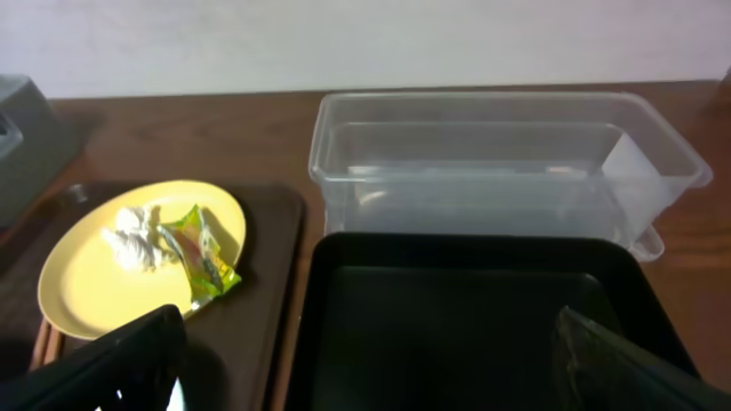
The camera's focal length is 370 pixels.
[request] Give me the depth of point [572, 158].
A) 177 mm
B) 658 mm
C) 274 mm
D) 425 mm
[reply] D
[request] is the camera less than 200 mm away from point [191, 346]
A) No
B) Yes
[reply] A
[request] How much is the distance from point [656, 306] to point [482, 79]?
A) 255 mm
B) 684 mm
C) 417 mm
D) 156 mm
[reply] C
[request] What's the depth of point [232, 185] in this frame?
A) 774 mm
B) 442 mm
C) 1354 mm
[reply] B
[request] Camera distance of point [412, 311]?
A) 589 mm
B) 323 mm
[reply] B
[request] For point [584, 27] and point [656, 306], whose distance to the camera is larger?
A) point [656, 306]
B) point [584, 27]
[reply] B
